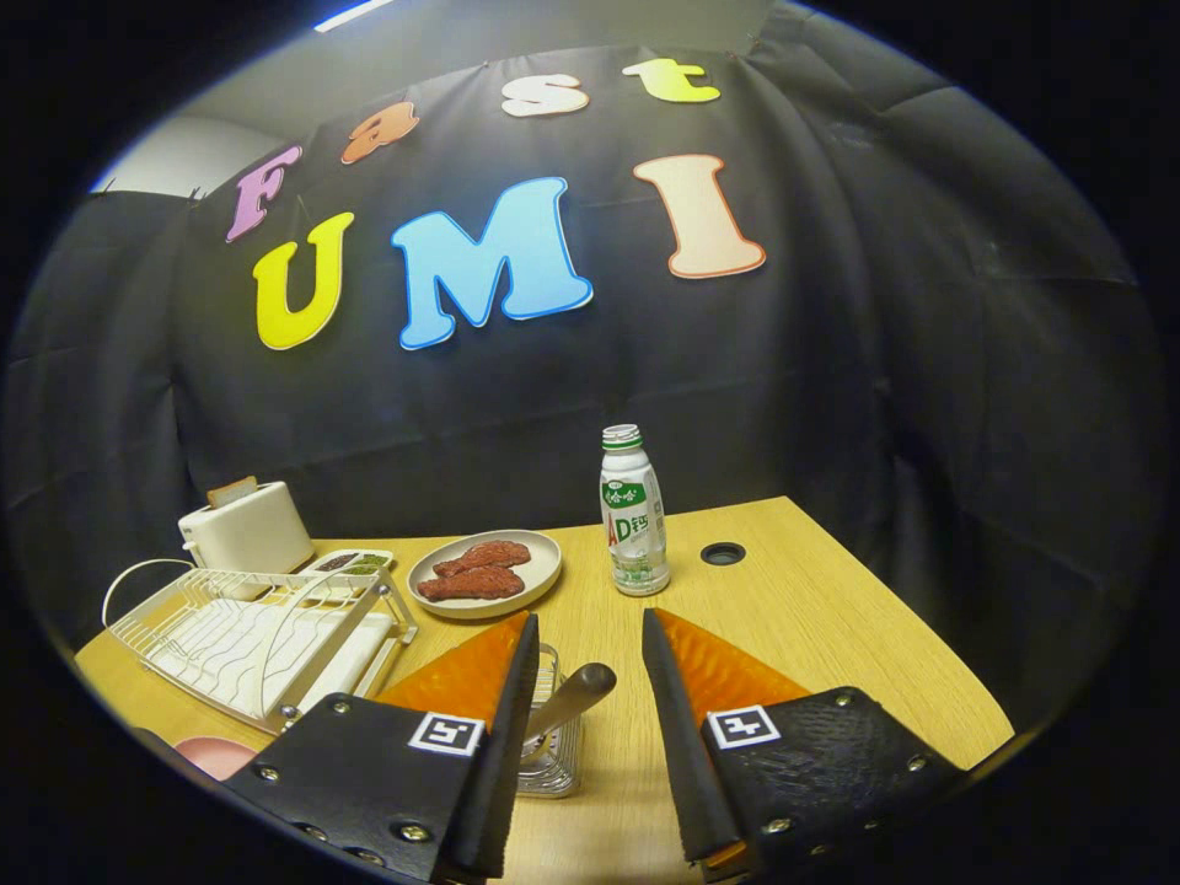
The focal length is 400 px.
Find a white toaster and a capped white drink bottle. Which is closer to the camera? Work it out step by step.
White toaster: at (250, 529), depth ≈ 44.0 cm
Capped white drink bottle: at (633, 510), depth ≈ 37.2 cm
Depths: 37.2 < 44.0
Closer to the camera: capped white drink bottle
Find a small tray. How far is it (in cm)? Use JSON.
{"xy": [352, 563], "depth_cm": 52.5}
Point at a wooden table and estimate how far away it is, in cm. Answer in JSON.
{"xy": [802, 613], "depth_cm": 30.2}
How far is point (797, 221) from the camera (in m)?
0.51
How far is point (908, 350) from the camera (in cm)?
47.9
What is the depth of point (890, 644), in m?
0.22
